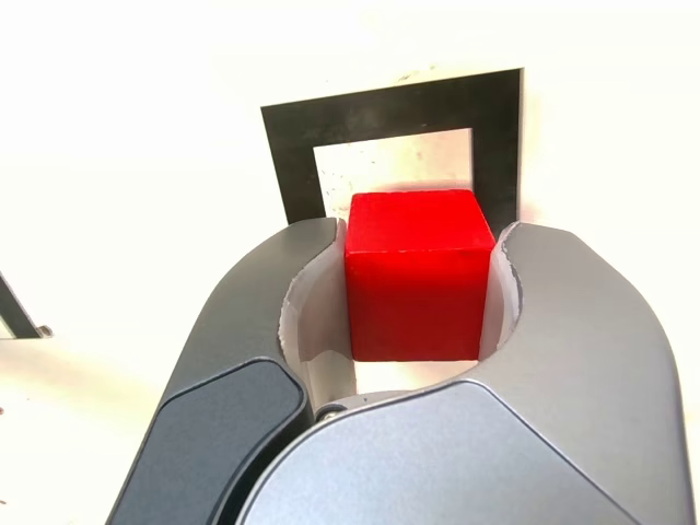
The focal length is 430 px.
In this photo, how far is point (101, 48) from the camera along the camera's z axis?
0.530ft

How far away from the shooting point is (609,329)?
0.225ft

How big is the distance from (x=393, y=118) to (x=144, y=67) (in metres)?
0.097

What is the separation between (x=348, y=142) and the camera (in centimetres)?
16.3

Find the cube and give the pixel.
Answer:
(416,287)

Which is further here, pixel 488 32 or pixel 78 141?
pixel 78 141

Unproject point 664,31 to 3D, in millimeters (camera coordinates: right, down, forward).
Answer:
(97, -71, 130)

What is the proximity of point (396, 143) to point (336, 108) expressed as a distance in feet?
0.085

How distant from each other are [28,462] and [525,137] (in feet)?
1.307

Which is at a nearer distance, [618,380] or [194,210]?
[618,380]

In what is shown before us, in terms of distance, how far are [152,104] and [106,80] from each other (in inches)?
0.78

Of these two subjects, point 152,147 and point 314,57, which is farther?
point 152,147

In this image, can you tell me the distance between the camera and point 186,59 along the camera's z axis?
0.517ft

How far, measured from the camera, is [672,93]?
13.7 centimetres

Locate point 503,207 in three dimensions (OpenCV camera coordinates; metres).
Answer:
(0.061, -0.022, 0.166)

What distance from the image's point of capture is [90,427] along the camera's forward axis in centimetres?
28.8

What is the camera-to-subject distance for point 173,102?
6.57 inches

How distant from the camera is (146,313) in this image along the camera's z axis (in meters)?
0.226
